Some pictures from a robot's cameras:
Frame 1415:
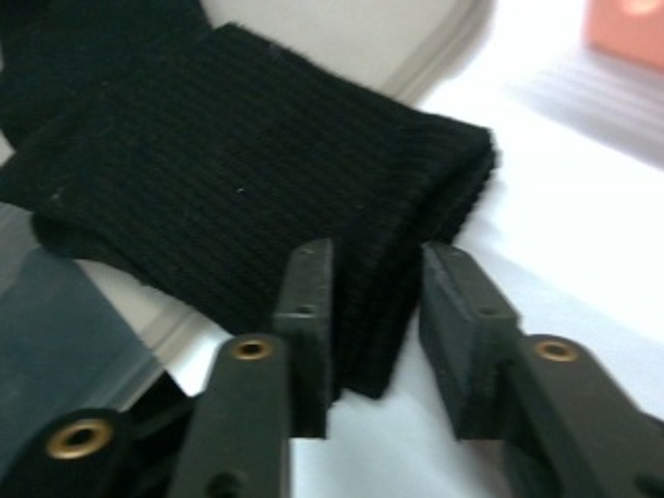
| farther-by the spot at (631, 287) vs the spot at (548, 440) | 4.8 centimetres |
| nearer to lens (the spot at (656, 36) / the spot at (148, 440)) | The spot at (148, 440) |
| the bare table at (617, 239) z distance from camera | 10.6 centimetres |
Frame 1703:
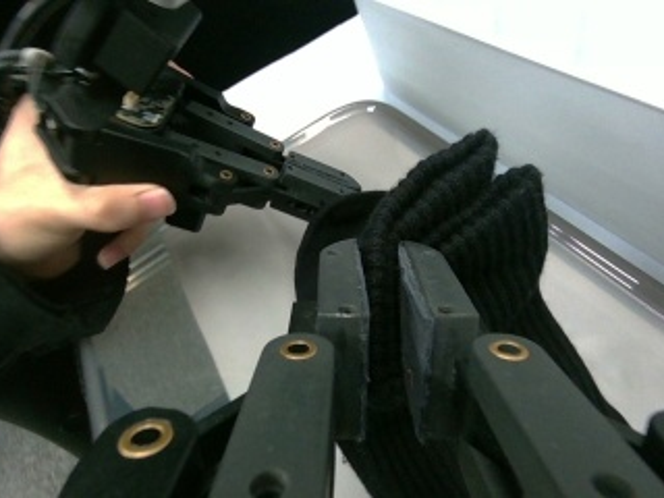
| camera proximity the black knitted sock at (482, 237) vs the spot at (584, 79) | The black knitted sock at (482, 237) |
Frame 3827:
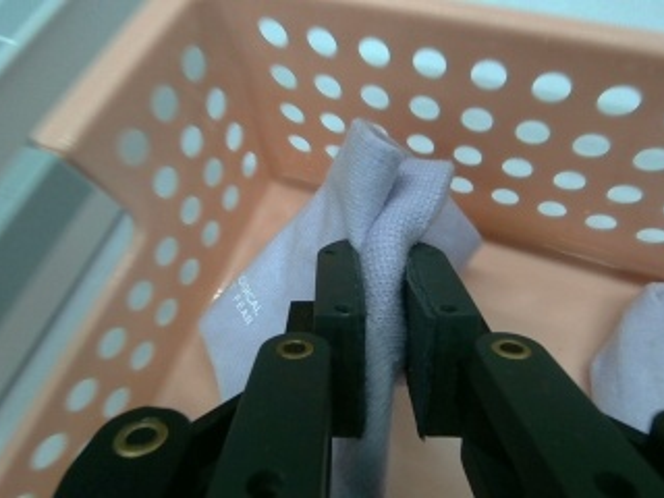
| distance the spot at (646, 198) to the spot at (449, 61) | 6.7 centimetres |
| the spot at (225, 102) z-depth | 14.1 centimetres |
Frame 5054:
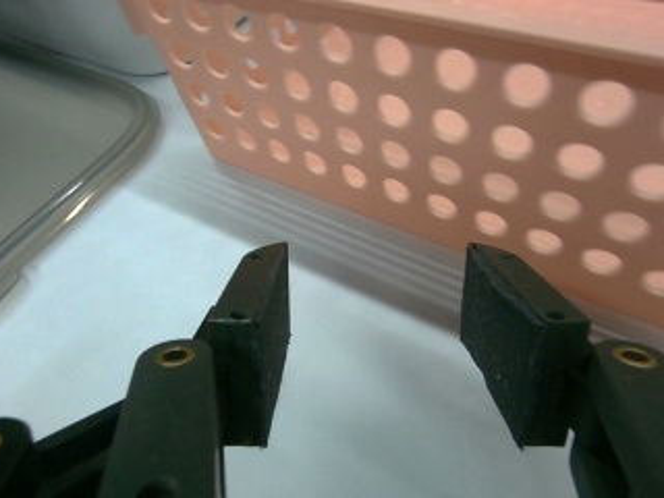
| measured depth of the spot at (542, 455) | 11.2 centimetres |
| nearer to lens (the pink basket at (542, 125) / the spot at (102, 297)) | The pink basket at (542, 125) |
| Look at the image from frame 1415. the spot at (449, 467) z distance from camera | 9.4 centimetres |
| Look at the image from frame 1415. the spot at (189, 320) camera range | 12.4 centimetres |
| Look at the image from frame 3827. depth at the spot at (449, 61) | 11.1 centimetres |
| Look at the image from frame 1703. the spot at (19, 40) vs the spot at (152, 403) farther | The spot at (152, 403) |
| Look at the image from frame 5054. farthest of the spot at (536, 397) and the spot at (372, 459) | The spot at (372, 459) |
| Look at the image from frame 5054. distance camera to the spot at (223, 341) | 6.8 centimetres |
